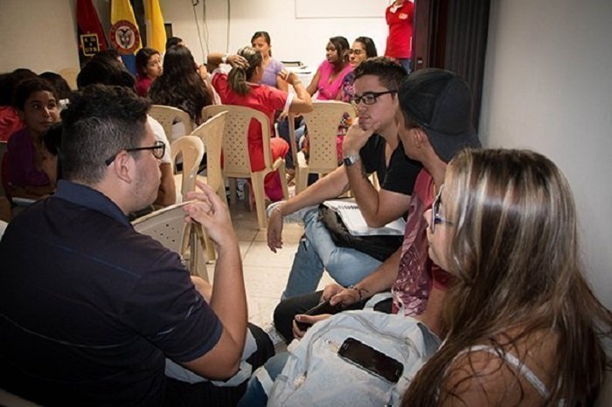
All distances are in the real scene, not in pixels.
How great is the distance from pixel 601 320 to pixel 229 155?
2.91m

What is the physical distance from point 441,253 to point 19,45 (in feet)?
17.4

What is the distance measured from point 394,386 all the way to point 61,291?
74 cm

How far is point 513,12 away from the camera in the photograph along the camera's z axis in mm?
2047

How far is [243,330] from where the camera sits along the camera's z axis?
44.7 inches

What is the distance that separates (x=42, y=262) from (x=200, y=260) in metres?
1.59

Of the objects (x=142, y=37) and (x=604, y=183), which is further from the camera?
(x=142, y=37)

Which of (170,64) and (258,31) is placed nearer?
(170,64)

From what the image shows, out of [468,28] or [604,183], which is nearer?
[604,183]

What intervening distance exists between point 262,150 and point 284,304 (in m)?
1.91

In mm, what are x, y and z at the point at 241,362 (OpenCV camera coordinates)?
(-191, 474, 1387)

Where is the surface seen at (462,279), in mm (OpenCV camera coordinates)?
(316, 153, 945)

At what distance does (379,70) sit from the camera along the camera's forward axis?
201 cm

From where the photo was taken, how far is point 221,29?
6.60 m

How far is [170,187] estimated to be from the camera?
92.2 inches

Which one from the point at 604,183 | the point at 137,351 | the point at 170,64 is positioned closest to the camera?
the point at 137,351

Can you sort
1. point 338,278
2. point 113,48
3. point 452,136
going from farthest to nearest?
point 113,48 > point 338,278 > point 452,136

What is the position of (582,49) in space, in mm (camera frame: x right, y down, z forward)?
(806, -449, 1358)

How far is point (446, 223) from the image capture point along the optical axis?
3.04 feet

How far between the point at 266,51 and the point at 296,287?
3.40m

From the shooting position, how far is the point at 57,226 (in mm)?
976

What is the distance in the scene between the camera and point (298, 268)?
2.12 meters

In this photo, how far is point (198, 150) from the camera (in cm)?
233
